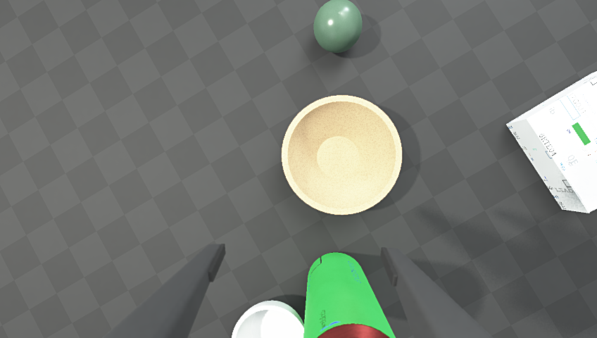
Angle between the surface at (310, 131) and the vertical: 39°
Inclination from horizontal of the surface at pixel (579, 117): 0°
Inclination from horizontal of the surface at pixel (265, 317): 0°
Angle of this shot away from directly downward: 4°
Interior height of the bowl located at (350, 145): 3.3 cm
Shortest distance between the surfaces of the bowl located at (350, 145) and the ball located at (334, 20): 4.6 cm
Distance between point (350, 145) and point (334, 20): 10.7 cm
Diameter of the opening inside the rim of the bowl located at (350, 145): 8.9 cm
